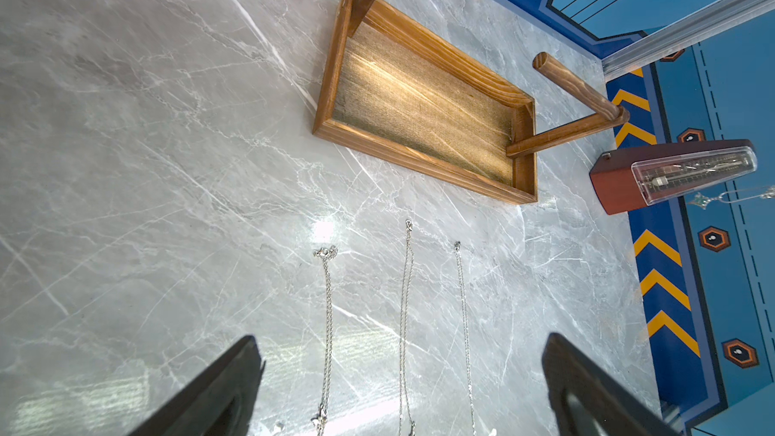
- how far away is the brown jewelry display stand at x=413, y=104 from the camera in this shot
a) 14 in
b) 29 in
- a
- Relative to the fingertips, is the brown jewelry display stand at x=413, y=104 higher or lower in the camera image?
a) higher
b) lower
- a
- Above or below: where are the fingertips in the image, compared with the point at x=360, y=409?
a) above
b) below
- a
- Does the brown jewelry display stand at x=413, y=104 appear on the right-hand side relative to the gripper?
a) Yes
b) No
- a
